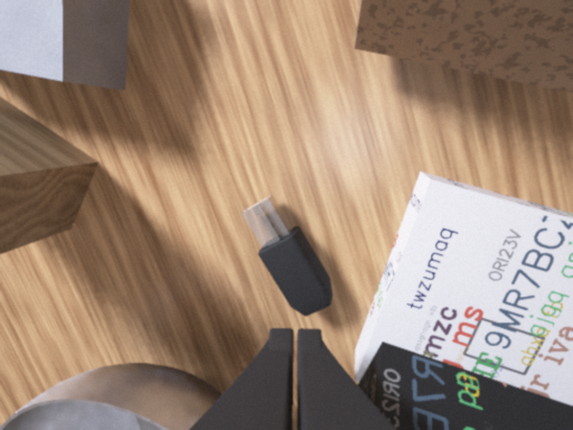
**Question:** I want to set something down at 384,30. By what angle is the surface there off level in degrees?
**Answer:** About 65 degrees

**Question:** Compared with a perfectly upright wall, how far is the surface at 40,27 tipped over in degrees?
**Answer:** About 90 degrees

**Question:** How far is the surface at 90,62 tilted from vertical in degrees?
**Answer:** About 0 degrees

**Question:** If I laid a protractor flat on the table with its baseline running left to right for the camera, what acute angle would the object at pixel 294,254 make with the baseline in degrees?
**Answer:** About 58 degrees

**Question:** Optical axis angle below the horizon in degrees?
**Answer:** About 72 degrees

